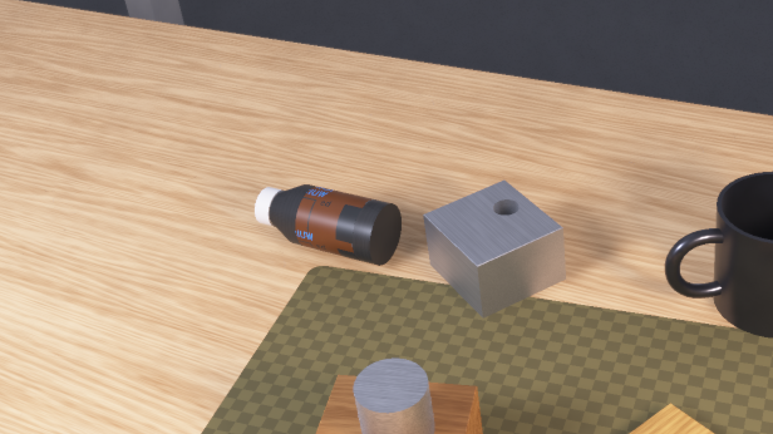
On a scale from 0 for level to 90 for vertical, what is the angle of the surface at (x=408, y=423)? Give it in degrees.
90 degrees
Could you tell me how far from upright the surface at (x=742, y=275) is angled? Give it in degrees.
0 degrees
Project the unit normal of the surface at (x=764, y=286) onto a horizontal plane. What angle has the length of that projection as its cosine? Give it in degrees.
0 degrees
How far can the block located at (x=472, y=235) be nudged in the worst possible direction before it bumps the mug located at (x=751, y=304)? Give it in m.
0.08 meters
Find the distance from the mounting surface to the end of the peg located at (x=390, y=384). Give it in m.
0.04 meters
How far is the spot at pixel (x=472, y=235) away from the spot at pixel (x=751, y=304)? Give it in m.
0.19 meters
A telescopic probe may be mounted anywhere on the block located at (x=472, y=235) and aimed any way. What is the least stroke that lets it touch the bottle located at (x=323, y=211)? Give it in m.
0.03 meters
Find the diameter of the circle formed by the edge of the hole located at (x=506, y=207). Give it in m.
0.02 meters
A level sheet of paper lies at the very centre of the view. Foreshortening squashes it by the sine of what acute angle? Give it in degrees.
36 degrees
